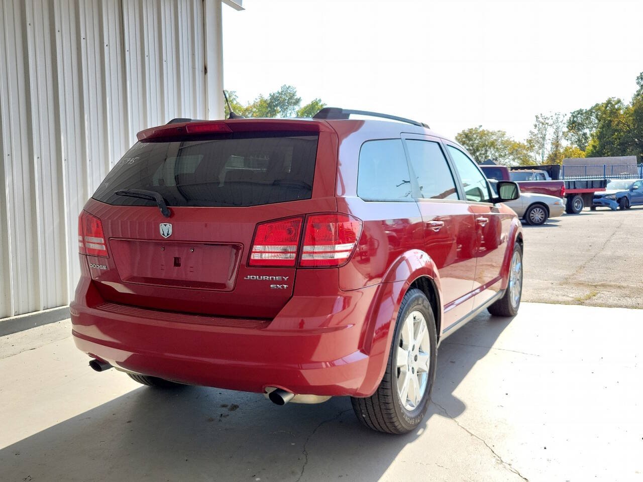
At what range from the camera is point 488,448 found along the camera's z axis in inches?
117

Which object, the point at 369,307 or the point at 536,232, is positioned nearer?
the point at 369,307

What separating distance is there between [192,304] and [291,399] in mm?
643

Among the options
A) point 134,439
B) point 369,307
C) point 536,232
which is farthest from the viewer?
point 536,232

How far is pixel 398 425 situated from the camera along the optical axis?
298cm

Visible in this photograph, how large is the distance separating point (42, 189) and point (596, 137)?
78997mm

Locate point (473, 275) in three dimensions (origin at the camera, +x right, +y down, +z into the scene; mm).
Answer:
(1151, 264, 4238)

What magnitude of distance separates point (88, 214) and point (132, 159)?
0.39 metres

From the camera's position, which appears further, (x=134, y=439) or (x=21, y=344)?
(x=21, y=344)

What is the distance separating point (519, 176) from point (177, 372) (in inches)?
747

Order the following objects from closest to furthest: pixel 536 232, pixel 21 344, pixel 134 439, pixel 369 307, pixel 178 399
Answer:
pixel 369 307
pixel 134 439
pixel 178 399
pixel 21 344
pixel 536 232

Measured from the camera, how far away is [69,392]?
382 cm

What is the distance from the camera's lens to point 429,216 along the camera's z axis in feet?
11.2

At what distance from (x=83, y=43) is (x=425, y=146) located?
3959 millimetres

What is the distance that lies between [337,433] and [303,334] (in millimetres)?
1024

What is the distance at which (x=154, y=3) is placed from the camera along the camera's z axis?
6.74m

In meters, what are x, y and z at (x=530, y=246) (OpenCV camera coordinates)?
(4.43, 0.12, 11.88)

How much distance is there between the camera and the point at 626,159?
139 ft

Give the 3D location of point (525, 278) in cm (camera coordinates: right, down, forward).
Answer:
(295, 54, 811)

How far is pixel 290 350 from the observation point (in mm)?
2412

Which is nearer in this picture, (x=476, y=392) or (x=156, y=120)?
(x=476, y=392)

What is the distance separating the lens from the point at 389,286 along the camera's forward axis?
9.07 ft

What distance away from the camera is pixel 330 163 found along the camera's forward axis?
2.61m
